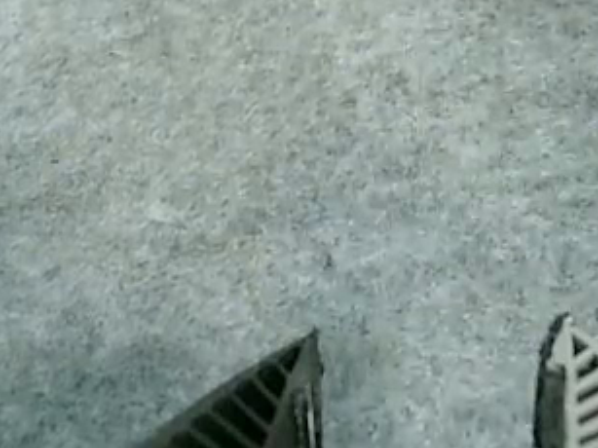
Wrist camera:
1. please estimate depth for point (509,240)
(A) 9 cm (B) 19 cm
(B)
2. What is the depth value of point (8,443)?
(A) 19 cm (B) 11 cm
(A)
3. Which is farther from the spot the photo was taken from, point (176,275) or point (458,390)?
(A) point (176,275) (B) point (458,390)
(A)
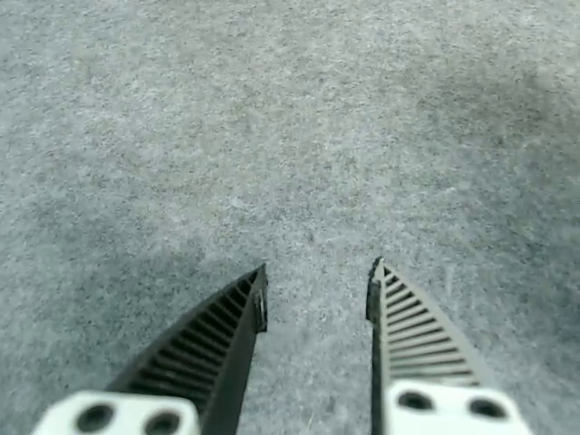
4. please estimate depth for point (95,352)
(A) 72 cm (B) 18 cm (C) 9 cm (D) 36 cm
(B)
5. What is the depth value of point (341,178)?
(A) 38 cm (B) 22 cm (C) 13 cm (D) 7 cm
(B)
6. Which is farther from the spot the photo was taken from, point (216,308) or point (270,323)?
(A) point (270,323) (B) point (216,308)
(A)
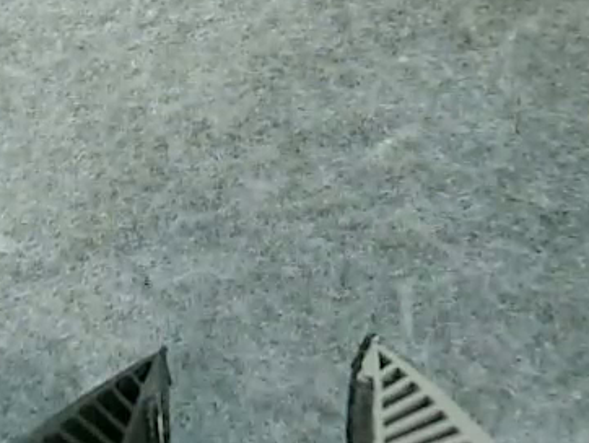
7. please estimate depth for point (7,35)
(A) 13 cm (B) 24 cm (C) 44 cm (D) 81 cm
(B)
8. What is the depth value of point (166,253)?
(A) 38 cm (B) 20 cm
(B)
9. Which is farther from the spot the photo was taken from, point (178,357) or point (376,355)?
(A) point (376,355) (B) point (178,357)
(B)
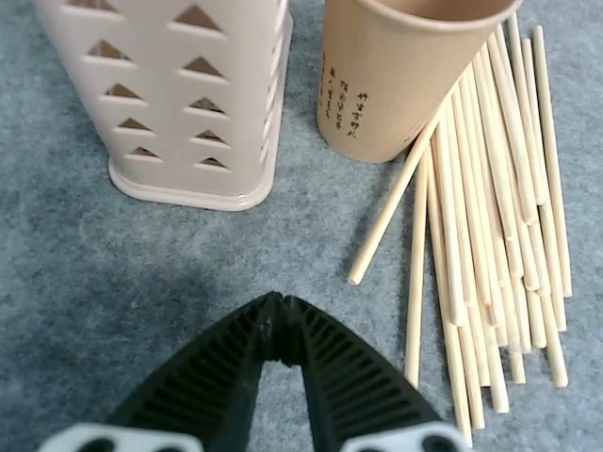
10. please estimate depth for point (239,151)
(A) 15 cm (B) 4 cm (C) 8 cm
(A)
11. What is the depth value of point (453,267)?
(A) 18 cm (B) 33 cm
(A)
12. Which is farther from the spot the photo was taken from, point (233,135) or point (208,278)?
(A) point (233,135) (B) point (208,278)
(B)
